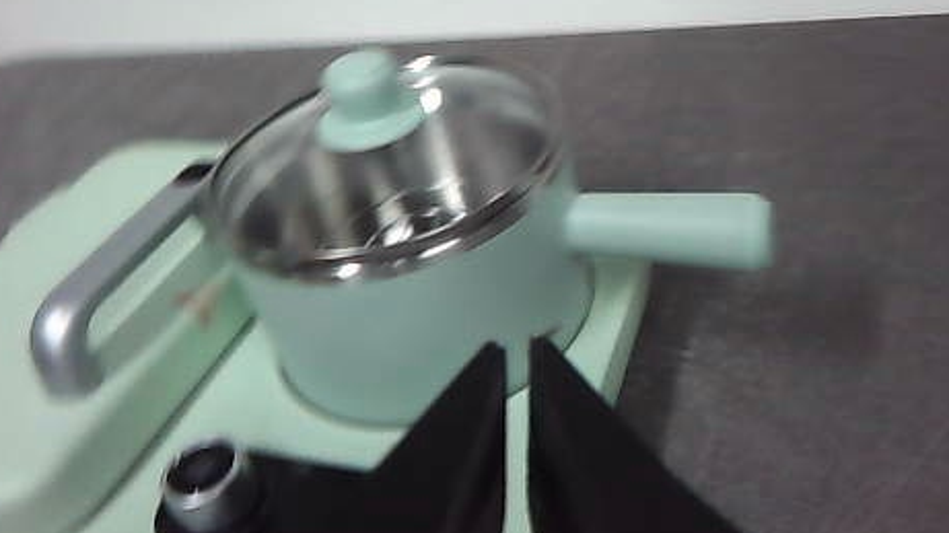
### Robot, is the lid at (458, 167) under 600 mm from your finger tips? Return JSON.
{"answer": true}

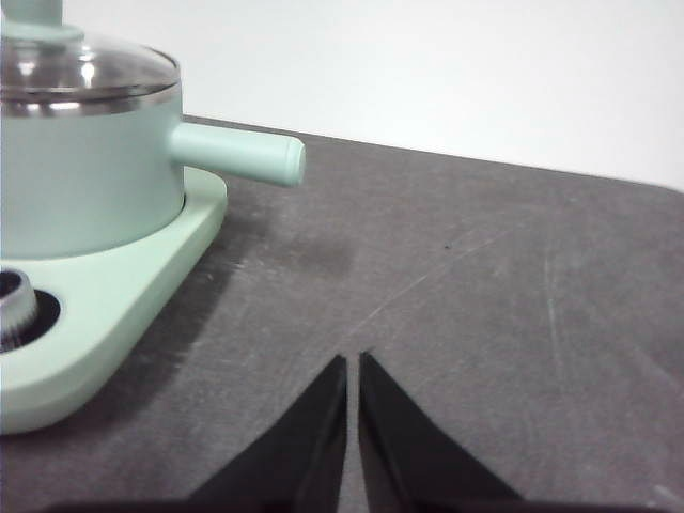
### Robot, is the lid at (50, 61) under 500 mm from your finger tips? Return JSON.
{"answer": true}

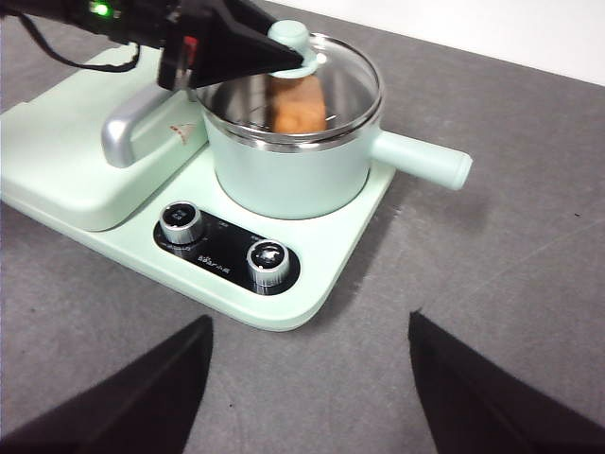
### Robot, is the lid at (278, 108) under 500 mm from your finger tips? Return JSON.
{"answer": true}

